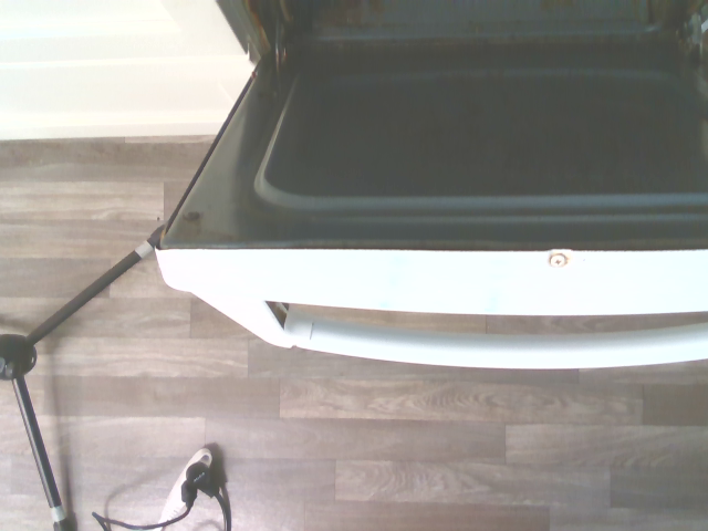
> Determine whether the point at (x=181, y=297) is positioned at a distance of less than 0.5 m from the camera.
No
